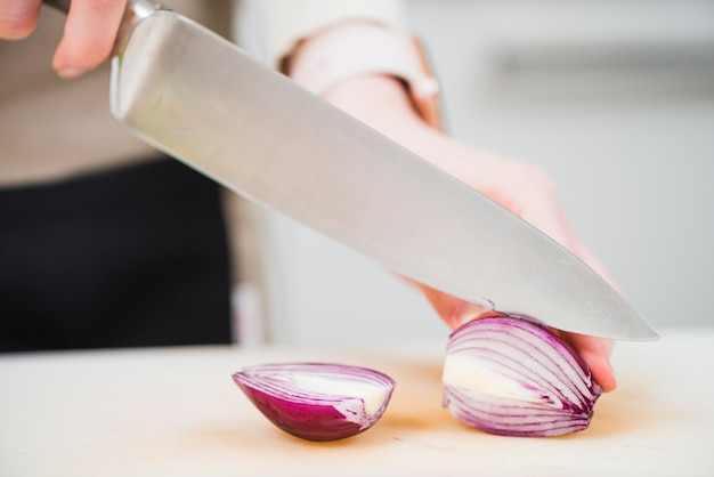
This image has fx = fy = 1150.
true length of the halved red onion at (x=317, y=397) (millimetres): 63
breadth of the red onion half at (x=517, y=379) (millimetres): 64
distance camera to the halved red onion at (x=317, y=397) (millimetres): 470
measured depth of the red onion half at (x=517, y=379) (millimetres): 471
